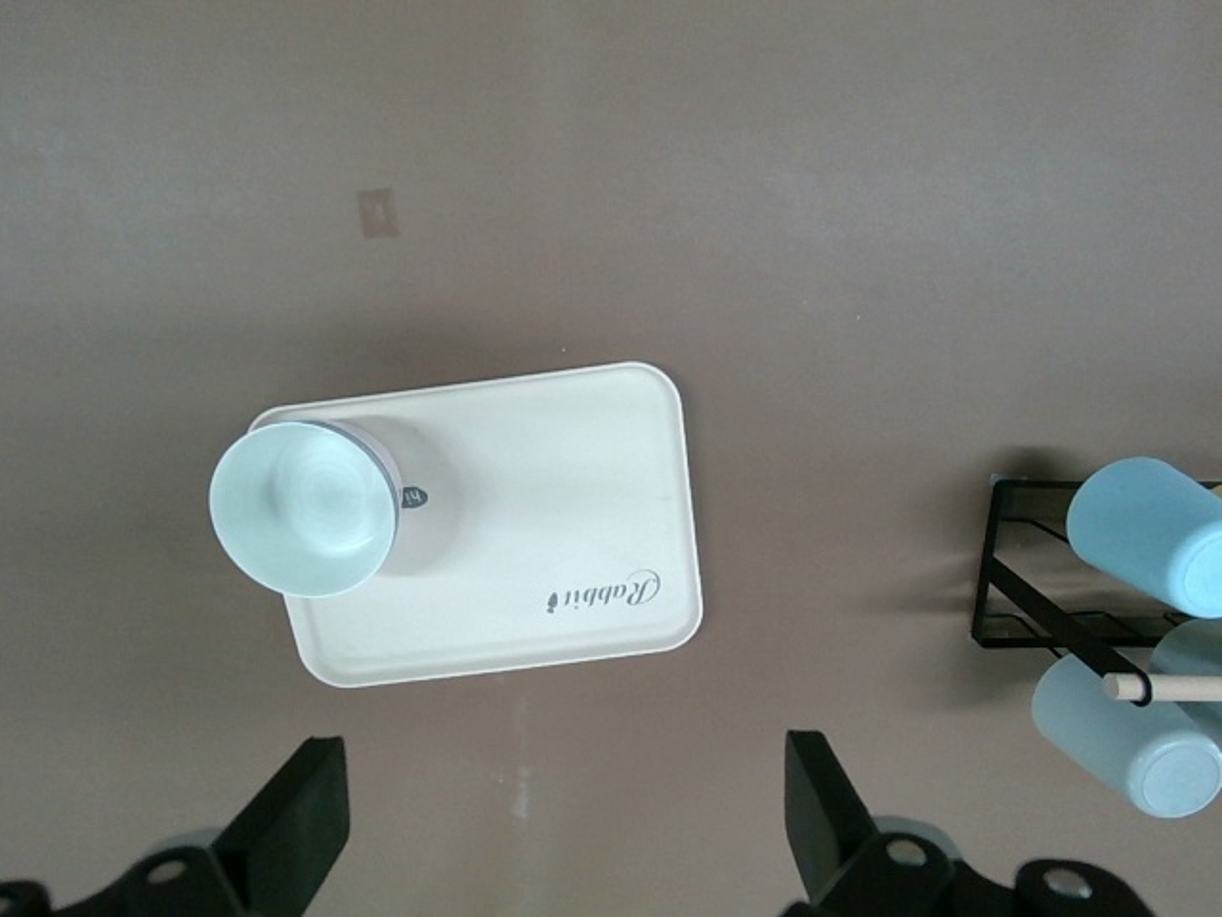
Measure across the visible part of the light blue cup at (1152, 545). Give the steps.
Physical span ≈ 6.7 cm
Edge pixels: (1132, 585), (1187, 479)
Apparent span = √((1187 − 1132)² + (585 − 479)²) = 119 px
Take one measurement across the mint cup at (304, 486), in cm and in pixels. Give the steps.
Physical span ≈ 11.7 cm
Edge pixels: (304, 423), (304, 597)
Apparent span = 597 − 423 = 174 px
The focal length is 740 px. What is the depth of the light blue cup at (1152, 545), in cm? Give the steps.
Distance from the camera = focal length × physical span ÷ apparent span = 740 × 6.7 ÷ 119 = 41.7 cm
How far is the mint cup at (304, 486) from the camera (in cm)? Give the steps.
Distance from the camera = focal length × physical span ÷ apparent span = 740 × 11.7 ÷ 174 = 49.8 cm
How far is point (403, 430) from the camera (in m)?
0.519
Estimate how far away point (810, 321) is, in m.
0.503
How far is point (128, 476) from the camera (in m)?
0.528
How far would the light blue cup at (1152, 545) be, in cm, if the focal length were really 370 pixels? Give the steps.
Distance from the camera = focal length × physical span ÷ apparent span = 370 × 6.7 ÷ 119 = 20.8 cm
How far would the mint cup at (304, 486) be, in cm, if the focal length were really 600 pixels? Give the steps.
Distance from the camera = focal length × physical span ÷ apparent span = 600 × 11.7 ÷ 174 = 40.3 cm
